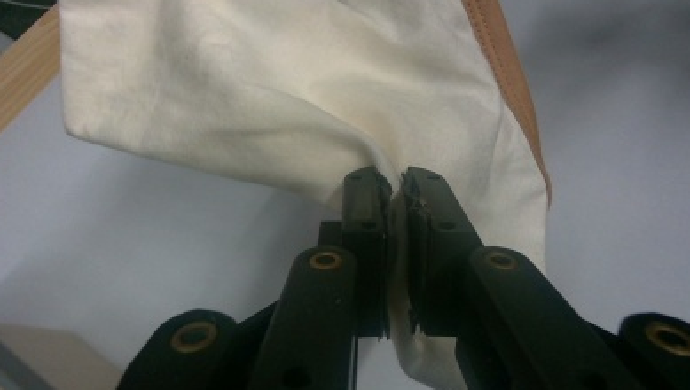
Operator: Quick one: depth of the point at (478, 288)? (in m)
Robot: 0.065
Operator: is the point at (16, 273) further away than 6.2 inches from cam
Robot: Yep
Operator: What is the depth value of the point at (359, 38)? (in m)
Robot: 0.109
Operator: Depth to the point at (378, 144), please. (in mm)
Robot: 98
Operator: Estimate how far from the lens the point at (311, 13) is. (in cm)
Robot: 11.1
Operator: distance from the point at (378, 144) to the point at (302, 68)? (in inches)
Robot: 1.2
